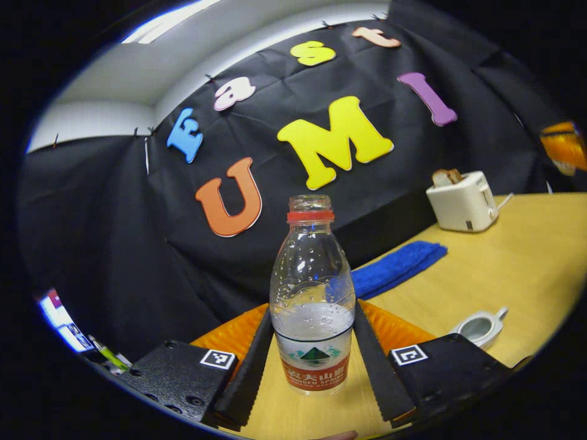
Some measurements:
<question>Tell me which of the point at (315, 368) and the point at (391, 351) is more distant from the lens.</question>
<answer>I'd go with the point at (315, 368).</answer>
<question>hey which is further back, the point at (313, 230) or the point at (224, 261)</question>
<answer>The more distant is the point at (224, 261).</answer>
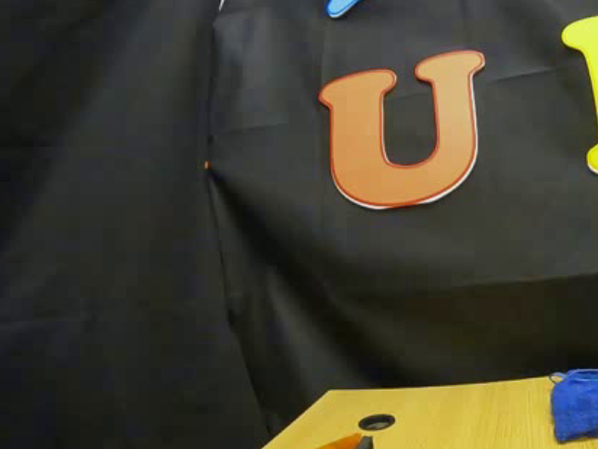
<question>Tell me which of the point at (338, 134) and the point at (520, 77) is more distant from the lens.</question>
<answer>I'd go with the point at (338, 134).</answer>
<question>hey which is further back, the point at (460, 353) or the point at (115, 85)</question>
<answer>The more distant is the point at (115, 85).</answer>
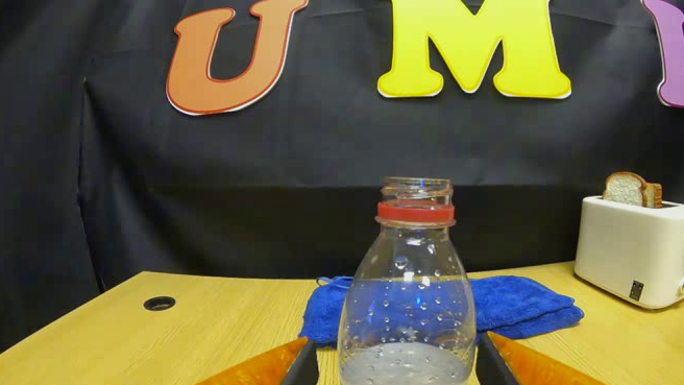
<question>Tell me which of the white toaster at (640, 247) and the point at (581, 62) is more distant from the lens.</question>
<answer>I'd go with the point at (581, 62).</answer>
<question>hey which is further back, the blue cloth at (515, 306) or the point at (238, 361)</question>
<answer>The more distant is the blue cloth at (515, 306).</answer>
